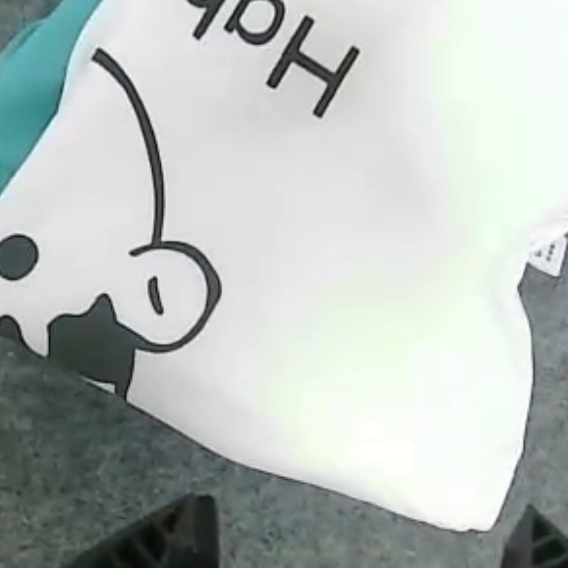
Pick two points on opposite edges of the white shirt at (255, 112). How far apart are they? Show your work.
Physical size ~ 17.4 cm
Endpoints: (39, 20), (567, 246)
Size in the image = sqrt((567 - 39)**2 + (246 - 20)**2) = 574 px
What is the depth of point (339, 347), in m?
0.21
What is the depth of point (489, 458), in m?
0.22
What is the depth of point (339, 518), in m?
0.29
